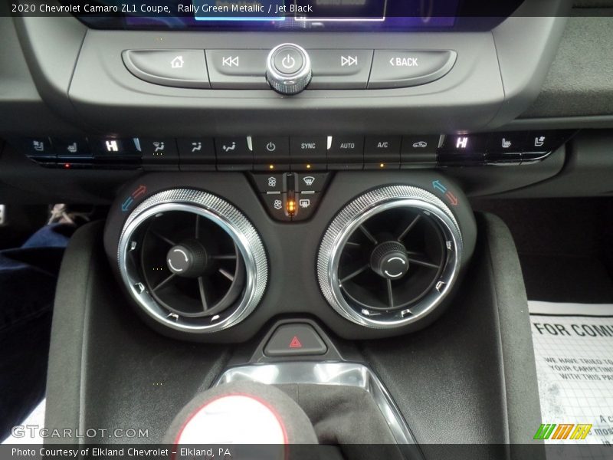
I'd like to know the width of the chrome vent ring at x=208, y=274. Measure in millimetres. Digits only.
100
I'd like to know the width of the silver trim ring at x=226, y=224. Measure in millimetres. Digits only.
97
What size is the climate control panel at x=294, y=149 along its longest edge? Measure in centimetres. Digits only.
33
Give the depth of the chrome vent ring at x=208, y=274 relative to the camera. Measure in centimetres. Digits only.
46
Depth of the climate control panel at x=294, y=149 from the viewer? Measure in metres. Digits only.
0.41
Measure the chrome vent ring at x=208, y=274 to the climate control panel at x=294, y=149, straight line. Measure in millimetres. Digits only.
105
